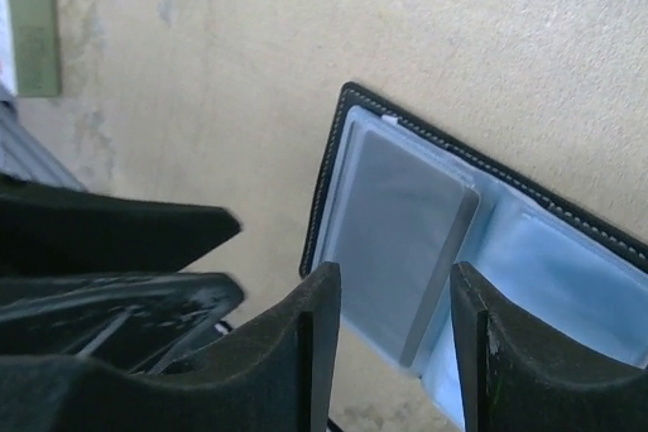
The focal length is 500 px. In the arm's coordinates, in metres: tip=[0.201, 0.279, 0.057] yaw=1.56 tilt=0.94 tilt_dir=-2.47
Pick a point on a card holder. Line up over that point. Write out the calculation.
Card holder: at (408, 202)
Where the gripper would land: (461, 247)
Error right in the picture: about -0.022 m
Error up in the picture: about 0.014 m
Picture right, in the arm's axes = (cos(yaw), sin(yaw)) = (cos(1.56), sin(1.56)) = (0.011, 1.000)
Picture up, in the arm's axes = (-sin(yaw), cos(yaw)) = (-1.000, 0.011)
Move = error right * picture right + error up * picture up = -0.022 * (0.011, 1.000) + 0.014 * (-1.000, 0.011) = (-0.014, -0.022) m
Target = tip + move = (0.201, 0.279) + (-0.014, -0.022) = (0.187, 0.257) m
Distance to move = sqrt((-0.014)^2 + (-0.022)^2) = 0.026 m
Lined up already (within 0.02 m)? 0.026 >= 0.02, so no
